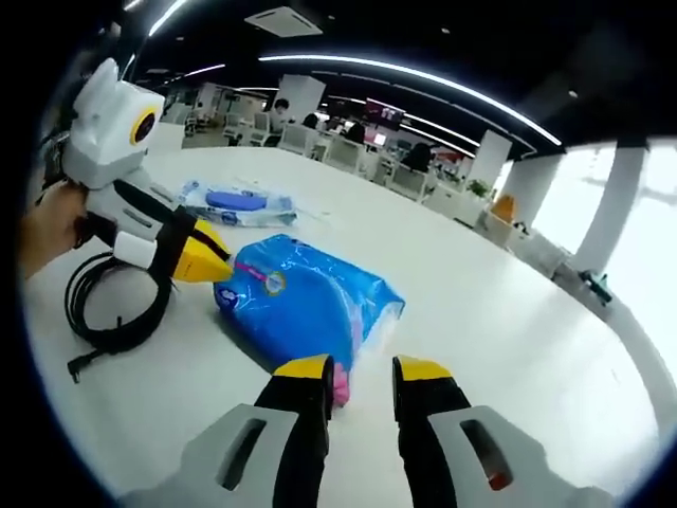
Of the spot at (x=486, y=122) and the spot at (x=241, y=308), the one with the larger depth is the spot at (x=486, y=122).
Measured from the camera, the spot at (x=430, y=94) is 4036 millimeters away.
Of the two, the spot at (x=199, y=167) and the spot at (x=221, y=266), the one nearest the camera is the spot at (x=221, y=266).
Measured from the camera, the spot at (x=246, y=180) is 479 millimeters away.
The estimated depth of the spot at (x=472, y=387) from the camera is 186 millimeters.
